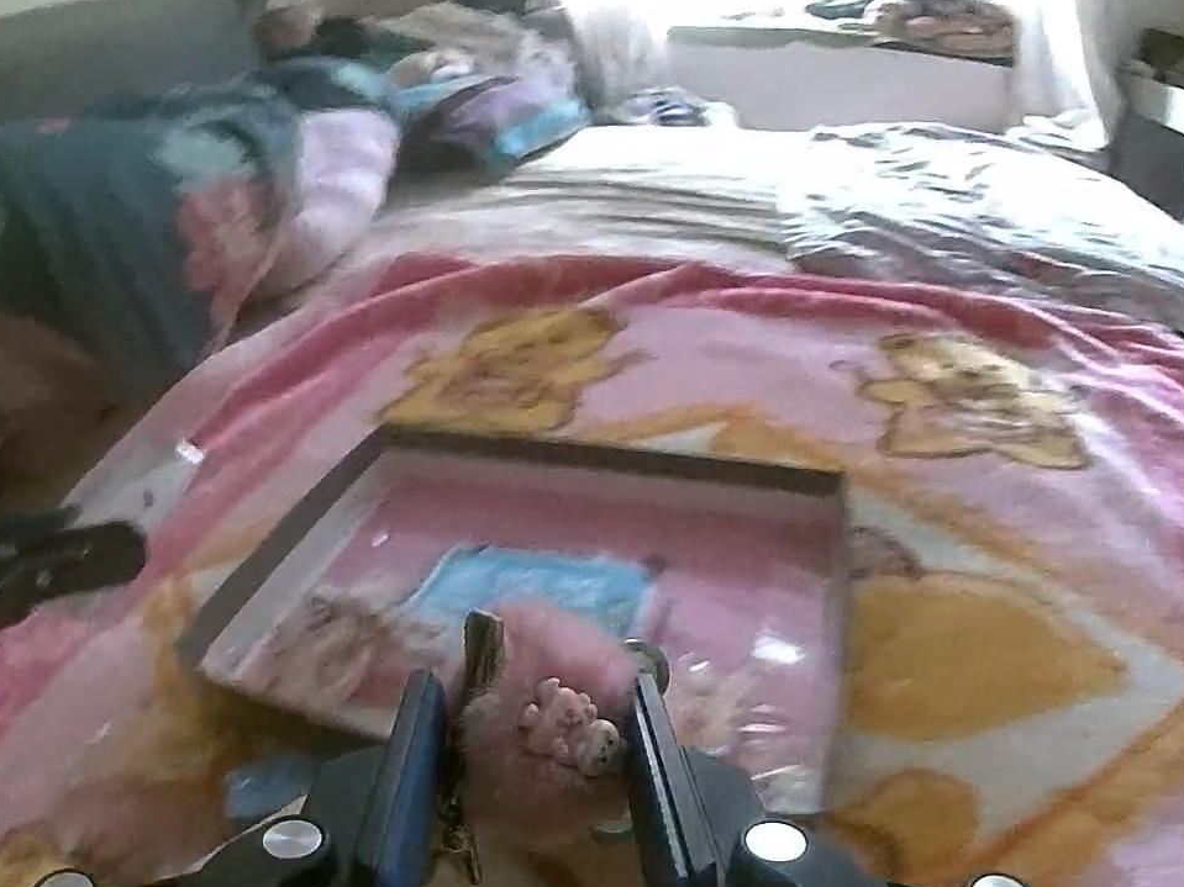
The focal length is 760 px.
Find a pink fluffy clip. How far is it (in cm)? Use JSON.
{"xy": [541, 721], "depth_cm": 10.9}
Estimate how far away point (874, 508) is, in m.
0.430
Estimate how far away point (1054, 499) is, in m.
0.407
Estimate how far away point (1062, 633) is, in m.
0.324
